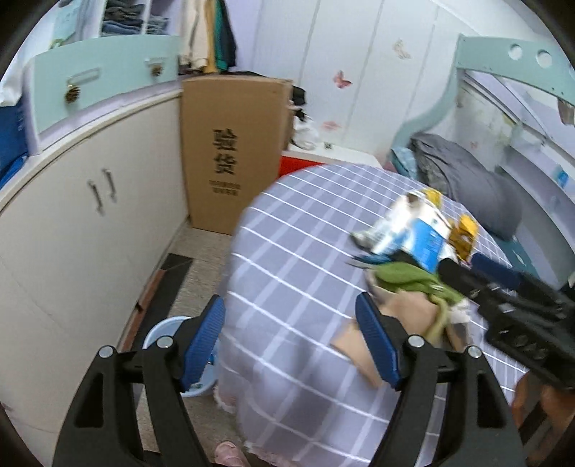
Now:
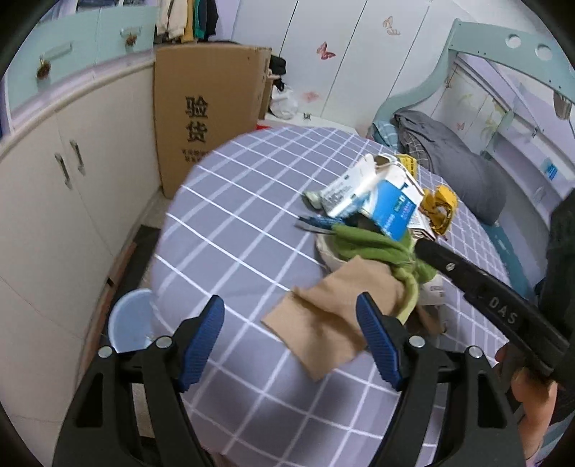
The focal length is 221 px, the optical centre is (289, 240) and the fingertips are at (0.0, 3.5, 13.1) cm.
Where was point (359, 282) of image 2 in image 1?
[404, 309]
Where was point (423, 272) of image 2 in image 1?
[451, 297]
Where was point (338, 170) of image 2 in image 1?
[375, 209]
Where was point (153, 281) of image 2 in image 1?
[228, 314]
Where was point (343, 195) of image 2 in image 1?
[383, 234]
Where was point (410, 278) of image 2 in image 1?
[441, 301]
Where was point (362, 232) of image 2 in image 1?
[404, 267]
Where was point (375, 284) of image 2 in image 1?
[414, 309]
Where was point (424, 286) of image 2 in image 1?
[453, 307]
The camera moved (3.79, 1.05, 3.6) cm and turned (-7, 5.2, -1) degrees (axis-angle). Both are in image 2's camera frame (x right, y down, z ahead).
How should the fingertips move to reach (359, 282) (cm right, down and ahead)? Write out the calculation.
Match in image 1: (404, 309)
Lens distortion: too large to triangulate
Depth: about 14.2 cm
Right of the camera: about 4.7 cm
Down from the camera: about 2.9 cm
Offset = (right, down, depth) - fingertips = (4.7, 2.9, 14.2) - (0.0, 3.5, 13.1) = (4.7, -0.6, 1.1) cm
Between the fingers? maybe
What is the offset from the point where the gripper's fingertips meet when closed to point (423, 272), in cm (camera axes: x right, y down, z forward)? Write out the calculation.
Match in image 1: (451, 297)
Lens distortion: too large to triangulate
Depth: about 16.9 cm
Right of the camera: about 11.8 cm
Down from the camera: about 2.9 cm
Offset = (right, down, depth) - fingertips = (11.8, 2.9, 16.9) - (0.0, 3.5, 13.1) = (11.8, -0.6, 3.8) cm
Between the fingers? no
